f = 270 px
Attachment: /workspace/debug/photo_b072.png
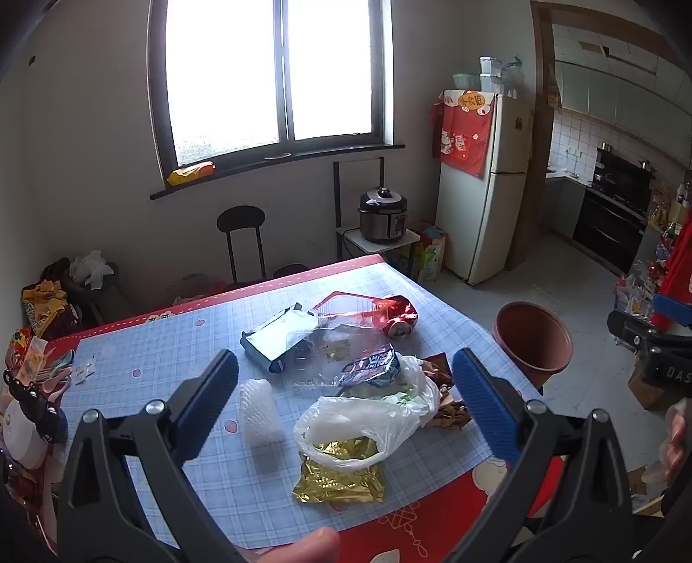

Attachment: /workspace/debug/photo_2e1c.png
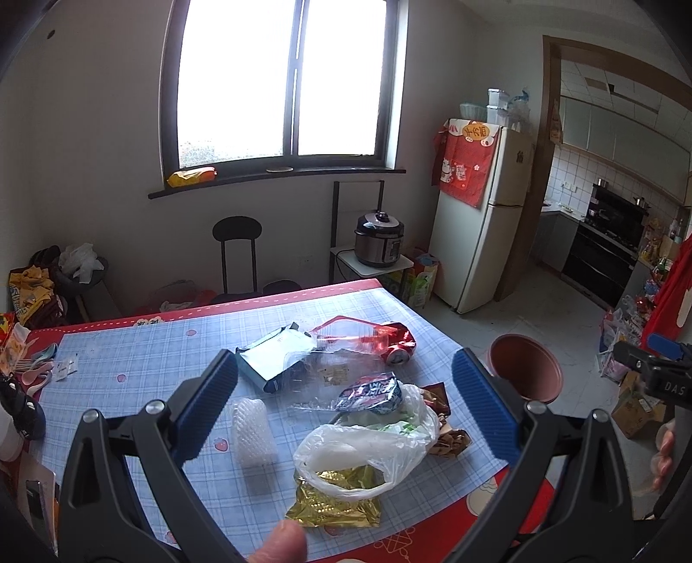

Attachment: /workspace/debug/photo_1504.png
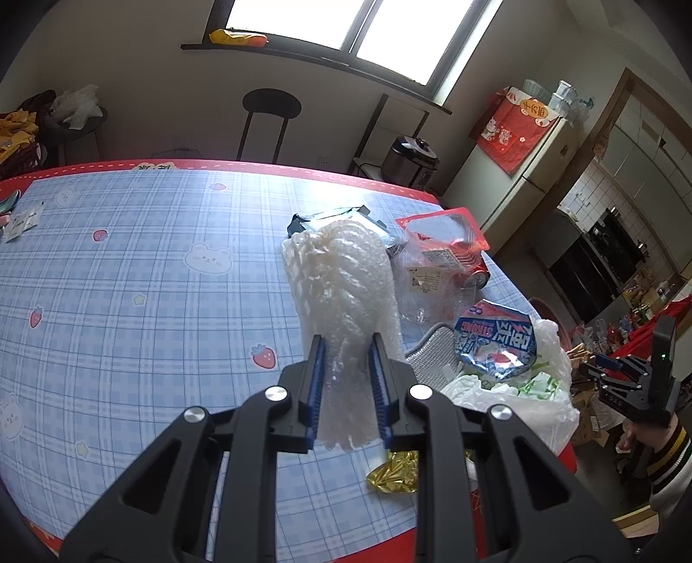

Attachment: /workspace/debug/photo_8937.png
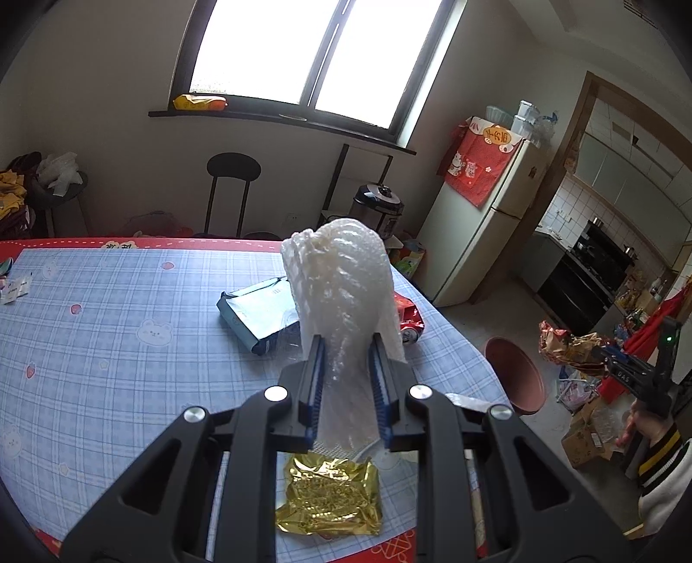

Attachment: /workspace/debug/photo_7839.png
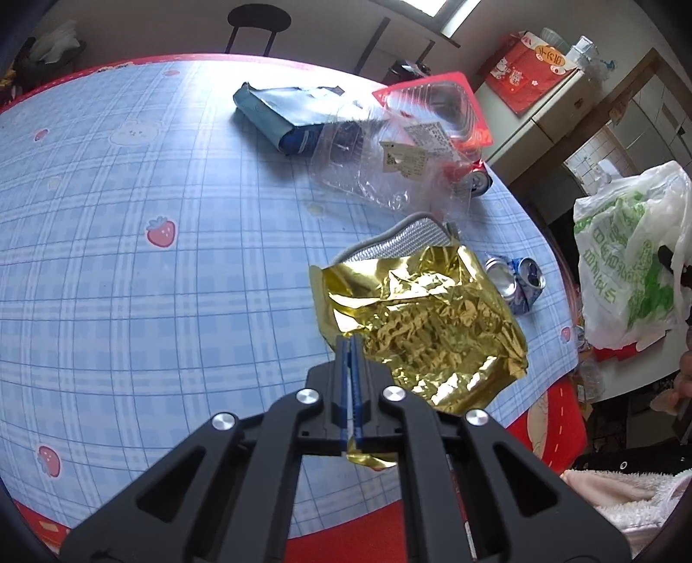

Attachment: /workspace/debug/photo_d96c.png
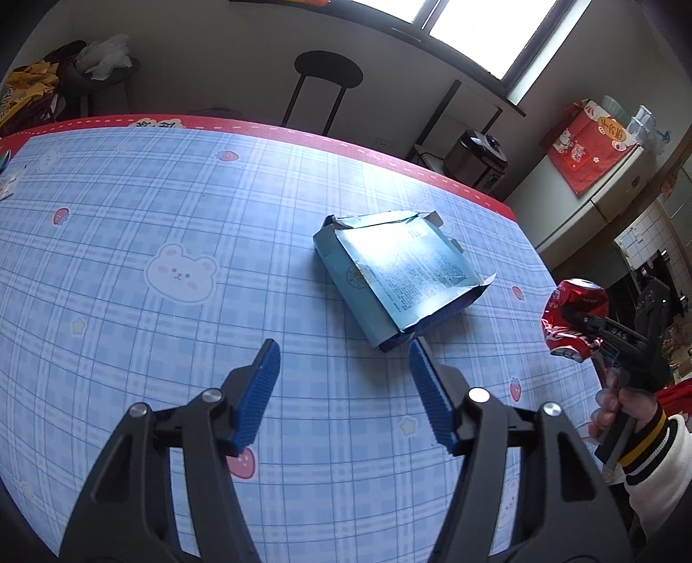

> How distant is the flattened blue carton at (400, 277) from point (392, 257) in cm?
2.5
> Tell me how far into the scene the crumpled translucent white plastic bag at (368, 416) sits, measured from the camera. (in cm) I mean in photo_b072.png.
26.9
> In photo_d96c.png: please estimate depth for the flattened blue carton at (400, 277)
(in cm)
23.0
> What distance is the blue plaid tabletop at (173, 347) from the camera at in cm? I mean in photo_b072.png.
54.0
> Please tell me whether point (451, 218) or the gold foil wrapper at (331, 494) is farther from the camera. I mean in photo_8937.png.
point (451, 218)
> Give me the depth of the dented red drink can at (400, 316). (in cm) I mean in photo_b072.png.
56.4
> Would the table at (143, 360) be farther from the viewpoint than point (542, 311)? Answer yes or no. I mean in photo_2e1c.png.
No
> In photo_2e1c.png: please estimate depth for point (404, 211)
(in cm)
189.1
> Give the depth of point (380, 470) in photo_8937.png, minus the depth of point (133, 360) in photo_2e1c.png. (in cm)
-16.3
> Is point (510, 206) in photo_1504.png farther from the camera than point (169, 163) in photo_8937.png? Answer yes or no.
Yes
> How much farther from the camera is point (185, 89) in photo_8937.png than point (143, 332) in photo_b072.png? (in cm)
26.0
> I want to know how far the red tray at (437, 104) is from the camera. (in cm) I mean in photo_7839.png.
25.4
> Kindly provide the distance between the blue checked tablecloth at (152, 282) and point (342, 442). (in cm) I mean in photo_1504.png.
28.4
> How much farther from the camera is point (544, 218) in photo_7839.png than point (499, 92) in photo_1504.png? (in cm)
135.9
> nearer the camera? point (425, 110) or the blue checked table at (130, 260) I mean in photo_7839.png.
blue checked table at (130, 260)
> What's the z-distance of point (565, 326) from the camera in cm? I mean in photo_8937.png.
241.9
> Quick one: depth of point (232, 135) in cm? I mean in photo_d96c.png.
30.4
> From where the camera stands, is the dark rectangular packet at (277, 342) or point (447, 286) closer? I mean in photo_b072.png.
dark rectangular packet at (277, 342)
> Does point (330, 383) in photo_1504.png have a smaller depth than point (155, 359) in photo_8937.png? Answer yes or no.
Yes
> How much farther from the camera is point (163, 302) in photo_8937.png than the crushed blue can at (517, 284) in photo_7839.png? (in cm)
8.3
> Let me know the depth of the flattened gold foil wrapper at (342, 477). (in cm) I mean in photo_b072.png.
31.1
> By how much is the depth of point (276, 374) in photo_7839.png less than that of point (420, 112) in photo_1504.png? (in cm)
119.6
